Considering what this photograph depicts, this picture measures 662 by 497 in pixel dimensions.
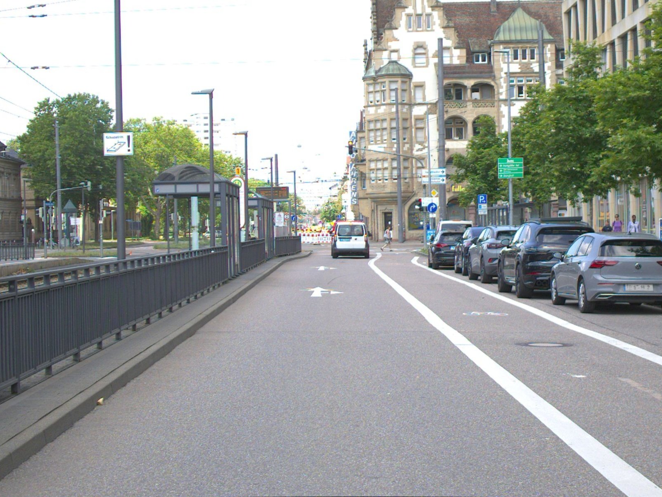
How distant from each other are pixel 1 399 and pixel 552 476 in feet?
14.1

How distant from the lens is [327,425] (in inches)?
436

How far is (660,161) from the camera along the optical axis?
3623cm

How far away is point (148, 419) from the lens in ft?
37.4

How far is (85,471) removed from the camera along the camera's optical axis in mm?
8973

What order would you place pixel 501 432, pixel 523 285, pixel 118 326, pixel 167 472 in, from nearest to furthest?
pixel 167 472
pixel 501 432
pixel 118 326
pixel 523 285

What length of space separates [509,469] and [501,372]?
6.11 meters

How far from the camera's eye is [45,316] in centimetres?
1240

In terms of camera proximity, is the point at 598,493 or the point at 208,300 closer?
the point at 598,493

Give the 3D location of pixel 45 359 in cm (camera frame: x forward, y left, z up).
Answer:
(1240, 249, -96)

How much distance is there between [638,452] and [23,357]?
5018 millimetres

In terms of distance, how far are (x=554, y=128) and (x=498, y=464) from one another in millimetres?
41622

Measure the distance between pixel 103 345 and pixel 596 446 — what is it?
22.7ft

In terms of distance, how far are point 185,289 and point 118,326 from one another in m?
6.93

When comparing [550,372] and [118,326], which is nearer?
[550,372]

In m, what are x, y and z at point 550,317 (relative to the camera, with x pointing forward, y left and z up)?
(24.70, -3.84, -1.19)

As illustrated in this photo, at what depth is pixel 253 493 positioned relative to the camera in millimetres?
8191

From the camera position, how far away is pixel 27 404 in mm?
11365

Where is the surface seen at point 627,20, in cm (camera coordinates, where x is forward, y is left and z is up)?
(7632, -1604, 1220)

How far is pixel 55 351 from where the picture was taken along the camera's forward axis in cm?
1290

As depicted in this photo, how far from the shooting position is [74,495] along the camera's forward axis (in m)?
8.21

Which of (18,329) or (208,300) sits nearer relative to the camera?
(18,329)

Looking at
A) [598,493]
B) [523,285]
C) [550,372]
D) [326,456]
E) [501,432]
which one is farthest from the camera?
[523,285]
